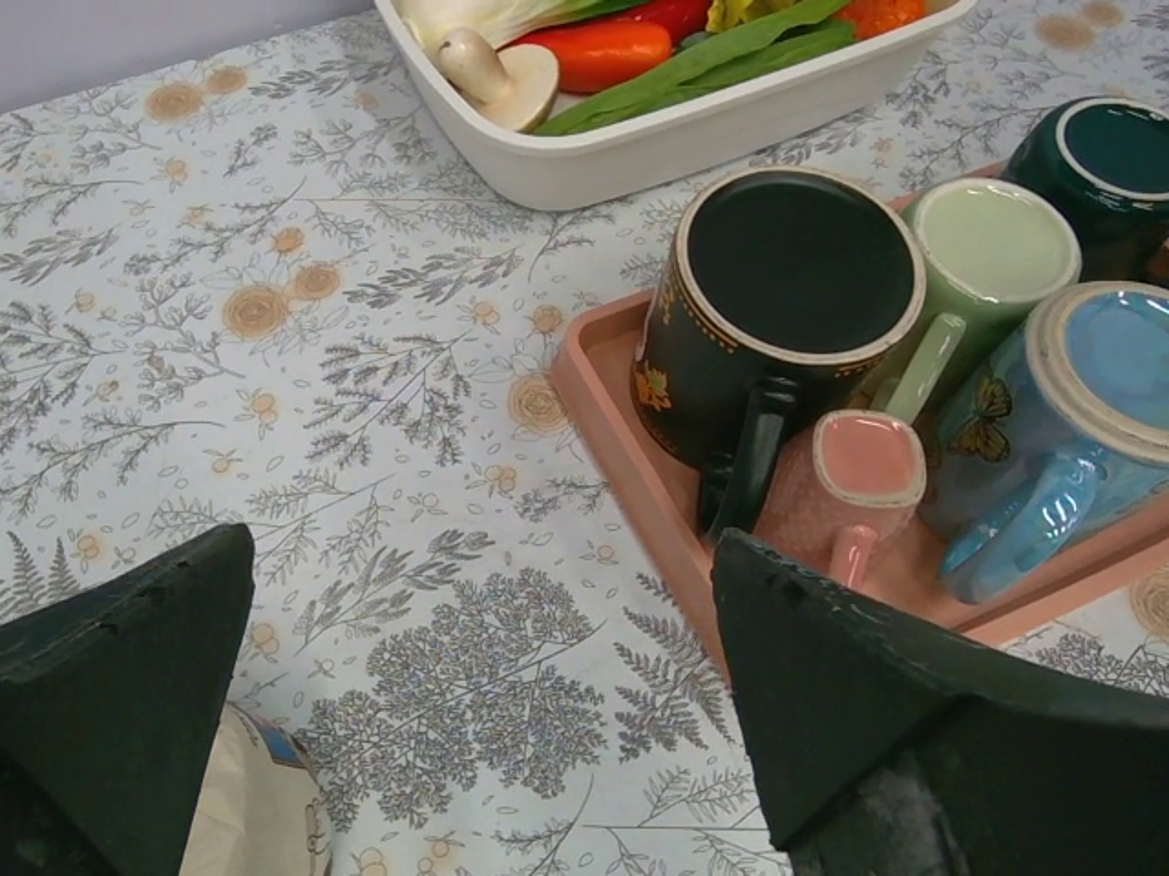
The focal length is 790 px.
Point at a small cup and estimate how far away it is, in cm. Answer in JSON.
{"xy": [1115, 163], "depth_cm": 37.3}
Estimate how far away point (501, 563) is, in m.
0.40
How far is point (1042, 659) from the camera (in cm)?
37.0
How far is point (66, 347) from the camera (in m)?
0.46
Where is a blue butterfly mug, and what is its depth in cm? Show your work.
Location: (1105, 409)
Edge pixels: (1017, 332), (1124, 513)
Size in the image = √((1124 − 1017)² + (513 − 332)²) = 210 px
Physical size ≈ 8.1 cm
Depth = focal length × physical size ÷ size in the image = 790 × 8.1 ÷ 210 = 30.5 cm
